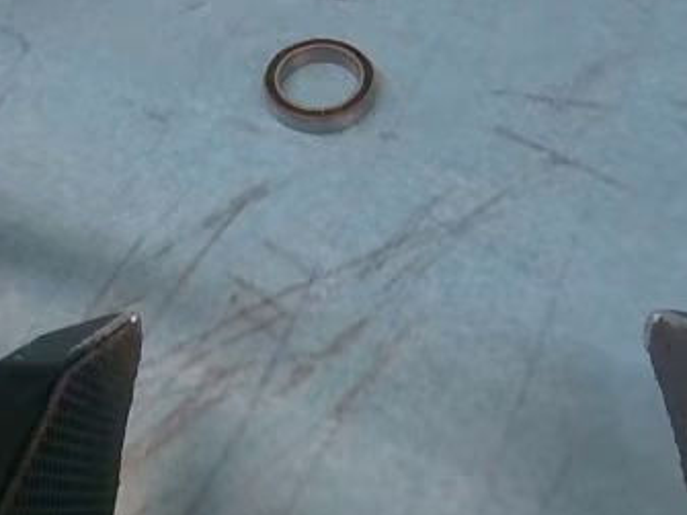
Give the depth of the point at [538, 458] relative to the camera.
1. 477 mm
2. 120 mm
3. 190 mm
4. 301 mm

2. 120 mm

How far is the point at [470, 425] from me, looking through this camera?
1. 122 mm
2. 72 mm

1. 122 mm

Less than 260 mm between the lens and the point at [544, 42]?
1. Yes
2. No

1. Yes

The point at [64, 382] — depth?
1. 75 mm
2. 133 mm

1. 75 mm

